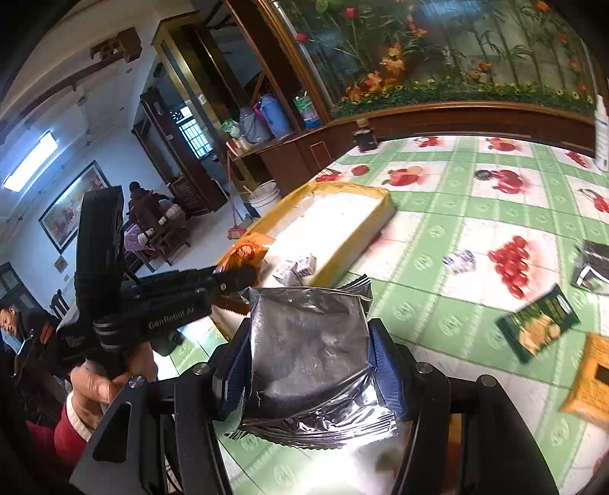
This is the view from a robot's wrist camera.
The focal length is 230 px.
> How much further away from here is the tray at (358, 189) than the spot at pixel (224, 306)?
17.4 cm
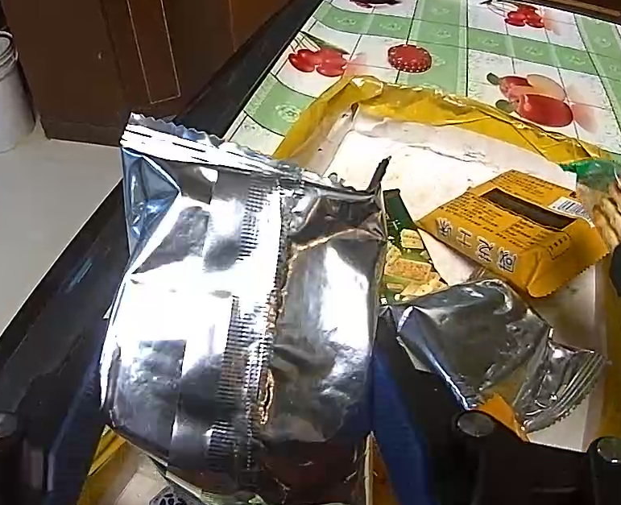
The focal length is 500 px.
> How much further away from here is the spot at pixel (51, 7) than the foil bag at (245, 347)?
109.5 cm
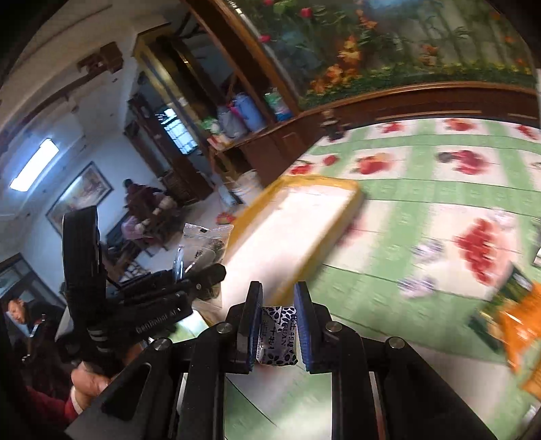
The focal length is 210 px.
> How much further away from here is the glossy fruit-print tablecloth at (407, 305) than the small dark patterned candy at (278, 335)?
6.1 cm
